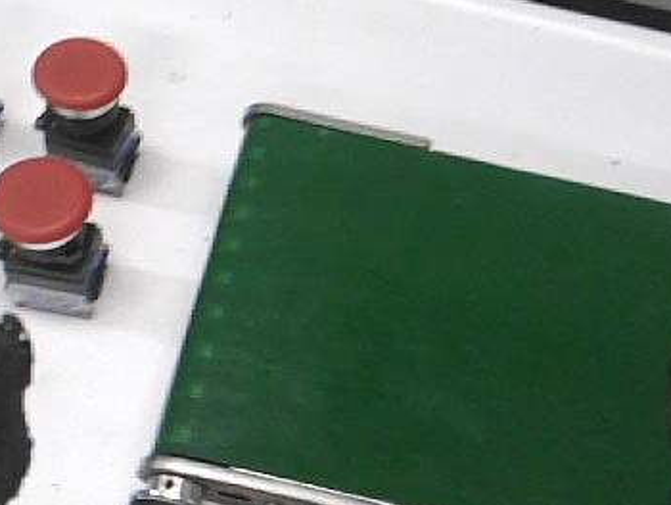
How much larger is the depth of point (18, 31) than that of point (35, 79)?

Around 10.0 centimeters, I think.

How much larger is the depth of point (388, 192) than that of point (20, 354)?

Around 28.2 centimeters, I think.

Is the gap between the camera and point (313, 231) smaller than 70 centimeters?

Yes

What's the camera's distance to point (92, 248)?

Estimated at 39.1 centimeters.

Estimate, in the real 3D scene, the distance from point (18, 31) to point (35, 79).

Around 11.7 centimeters, point to point.

